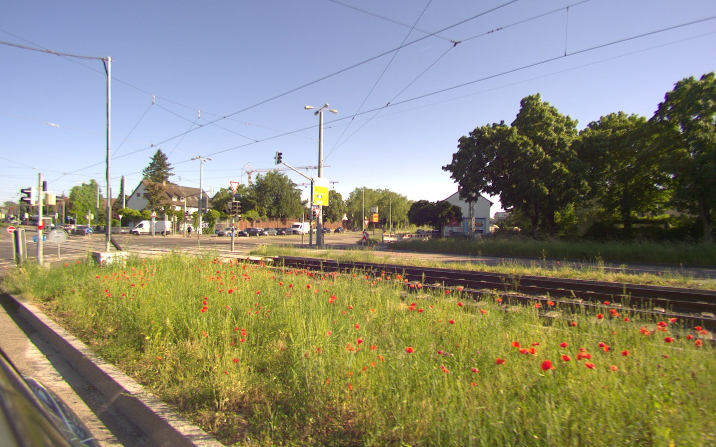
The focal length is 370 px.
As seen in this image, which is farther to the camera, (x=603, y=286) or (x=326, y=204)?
(x=326, y=204)

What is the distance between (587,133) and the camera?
31.5 metres

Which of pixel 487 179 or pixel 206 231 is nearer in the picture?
pixel 487 179

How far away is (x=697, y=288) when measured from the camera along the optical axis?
27.7 feet

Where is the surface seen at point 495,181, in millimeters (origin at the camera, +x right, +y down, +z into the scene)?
(12897, -3534, 33634)

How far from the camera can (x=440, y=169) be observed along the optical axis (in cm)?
3209

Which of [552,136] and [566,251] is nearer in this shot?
[566,251]

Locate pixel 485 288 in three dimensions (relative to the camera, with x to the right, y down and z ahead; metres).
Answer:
(3.32, 1.60, 9.25)

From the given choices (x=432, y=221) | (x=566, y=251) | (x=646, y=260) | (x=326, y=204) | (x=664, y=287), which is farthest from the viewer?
(x=432, y=221)

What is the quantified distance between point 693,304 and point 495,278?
444 cm

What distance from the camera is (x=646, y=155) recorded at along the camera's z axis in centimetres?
2875

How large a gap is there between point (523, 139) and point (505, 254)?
8.65m

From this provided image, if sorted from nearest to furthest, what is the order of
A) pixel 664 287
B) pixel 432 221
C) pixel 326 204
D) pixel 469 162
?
1. pixel 664 287
2. pixel 469 162
3. pixel 326 204
4. pixel 432 221

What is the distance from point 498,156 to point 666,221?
1939 centimetres

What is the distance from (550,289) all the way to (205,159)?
5948 cm

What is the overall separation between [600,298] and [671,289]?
8.14ft

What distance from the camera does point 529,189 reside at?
27140mm

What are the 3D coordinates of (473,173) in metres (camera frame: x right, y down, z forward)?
(9.37, -3.64, 28.75)

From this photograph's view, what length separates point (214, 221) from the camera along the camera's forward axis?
70.1m

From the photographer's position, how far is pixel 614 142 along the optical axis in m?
35.5

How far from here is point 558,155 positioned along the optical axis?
97.7ft

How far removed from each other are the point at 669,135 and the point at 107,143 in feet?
116

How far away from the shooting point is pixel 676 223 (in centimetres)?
3601
